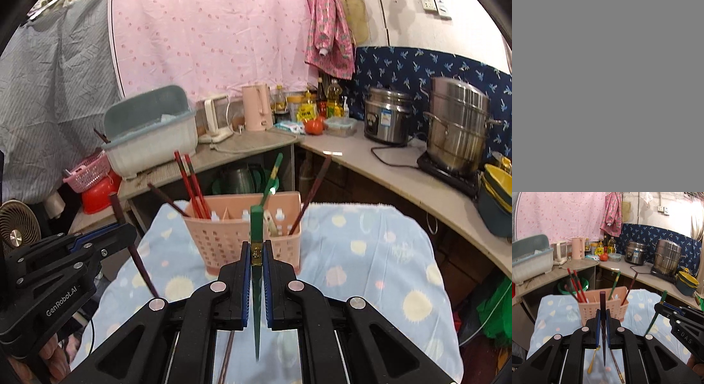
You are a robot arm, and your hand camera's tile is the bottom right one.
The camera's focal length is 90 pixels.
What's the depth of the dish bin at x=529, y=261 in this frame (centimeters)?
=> Approximately 41 centimetres
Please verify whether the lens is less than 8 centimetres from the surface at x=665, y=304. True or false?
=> False
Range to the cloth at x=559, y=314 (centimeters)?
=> Approximately 36 centimetres
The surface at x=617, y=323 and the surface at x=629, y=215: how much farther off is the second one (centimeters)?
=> Approximately 95 centimetres
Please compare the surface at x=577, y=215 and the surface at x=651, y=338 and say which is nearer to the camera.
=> The surface at x=651, y=338
